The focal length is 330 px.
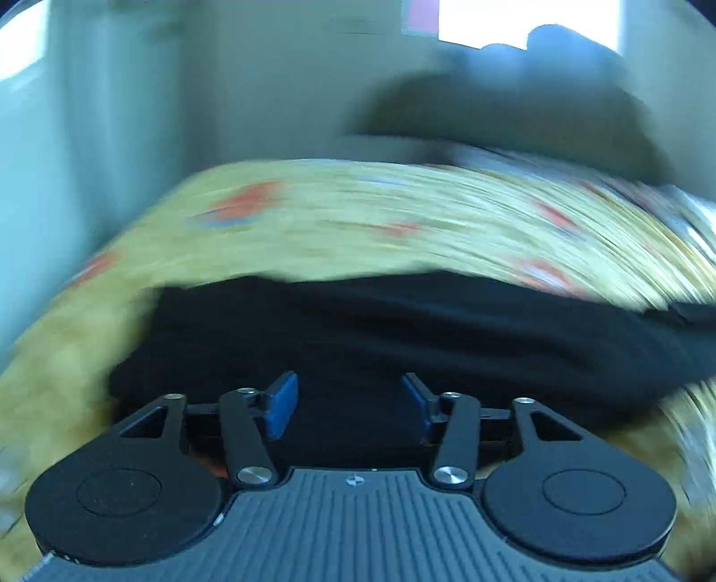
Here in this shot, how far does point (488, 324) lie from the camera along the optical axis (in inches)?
10.35

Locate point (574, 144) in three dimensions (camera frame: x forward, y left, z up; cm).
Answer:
(129.1, -112.4, 79.0)

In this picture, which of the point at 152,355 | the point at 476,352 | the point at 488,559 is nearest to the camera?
the point at 488,559

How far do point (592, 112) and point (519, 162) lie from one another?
67.1cm

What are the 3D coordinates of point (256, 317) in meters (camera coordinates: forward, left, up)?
(0.251, 0.076, -0.014)

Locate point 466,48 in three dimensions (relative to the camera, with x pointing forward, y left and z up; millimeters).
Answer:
(1085, -490, 1092)

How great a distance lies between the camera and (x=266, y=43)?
1.090 metres

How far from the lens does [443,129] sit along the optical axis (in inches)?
51.62

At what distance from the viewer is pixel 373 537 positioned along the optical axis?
1.80 inches

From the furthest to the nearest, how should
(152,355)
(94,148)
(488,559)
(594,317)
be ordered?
1. (94,148)
2. (594,317)
3. (152,355)
4. (488,559)

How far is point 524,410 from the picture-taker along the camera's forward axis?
8.5cm

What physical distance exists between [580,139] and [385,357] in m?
1.762

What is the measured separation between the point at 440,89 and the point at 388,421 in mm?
1458

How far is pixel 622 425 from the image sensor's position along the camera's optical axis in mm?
188

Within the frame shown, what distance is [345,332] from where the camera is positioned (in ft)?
0.828

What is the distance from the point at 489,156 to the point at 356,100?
0.610 m

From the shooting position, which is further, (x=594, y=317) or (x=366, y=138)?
(x=366, y=138)

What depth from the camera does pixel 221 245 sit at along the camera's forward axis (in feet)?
1.254

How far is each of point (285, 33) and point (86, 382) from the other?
1.490 metres

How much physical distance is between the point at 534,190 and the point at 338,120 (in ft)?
3.105

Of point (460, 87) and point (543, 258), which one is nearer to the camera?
point (543, 258)

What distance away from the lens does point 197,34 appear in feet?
3.220

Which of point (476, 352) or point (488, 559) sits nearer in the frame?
point (488, 559)
